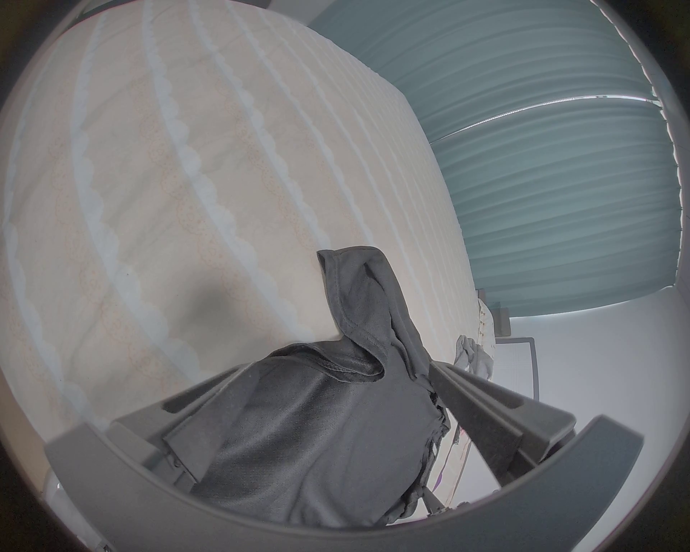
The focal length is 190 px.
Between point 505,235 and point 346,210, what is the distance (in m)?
1.582

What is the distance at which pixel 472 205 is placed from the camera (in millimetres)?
1196

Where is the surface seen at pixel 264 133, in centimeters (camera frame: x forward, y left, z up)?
(14.4, 7.7, 13.8)

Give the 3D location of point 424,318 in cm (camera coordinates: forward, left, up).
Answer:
(34.9, -15.9, -8.5)

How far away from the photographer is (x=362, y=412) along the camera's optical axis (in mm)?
180

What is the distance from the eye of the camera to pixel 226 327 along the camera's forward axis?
0.361 ft

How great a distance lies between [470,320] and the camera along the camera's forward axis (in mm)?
833

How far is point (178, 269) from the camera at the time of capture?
0.092 m

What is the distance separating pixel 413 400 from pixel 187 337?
1.089ft

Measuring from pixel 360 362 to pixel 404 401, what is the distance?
169mm

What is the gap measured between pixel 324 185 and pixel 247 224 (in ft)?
0.341

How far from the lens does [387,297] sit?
0.219 metres

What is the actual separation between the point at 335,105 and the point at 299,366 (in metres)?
0.363

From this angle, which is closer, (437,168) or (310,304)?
(310,304)

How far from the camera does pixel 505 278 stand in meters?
1.319

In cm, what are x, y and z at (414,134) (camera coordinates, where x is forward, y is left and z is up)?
(64.0, -29.8, 59.8)

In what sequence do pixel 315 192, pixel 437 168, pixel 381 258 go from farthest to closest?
1. pixel 437 168
2. pixel 381 258
3. pixel 315 192

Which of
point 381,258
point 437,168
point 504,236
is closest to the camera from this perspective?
point 381,258

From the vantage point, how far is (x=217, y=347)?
0.104 meters

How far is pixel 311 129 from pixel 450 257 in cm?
61.8

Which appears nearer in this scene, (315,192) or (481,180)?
(315,192)

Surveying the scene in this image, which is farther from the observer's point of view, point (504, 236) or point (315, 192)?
point (504, 236)

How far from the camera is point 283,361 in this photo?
0.418 feet
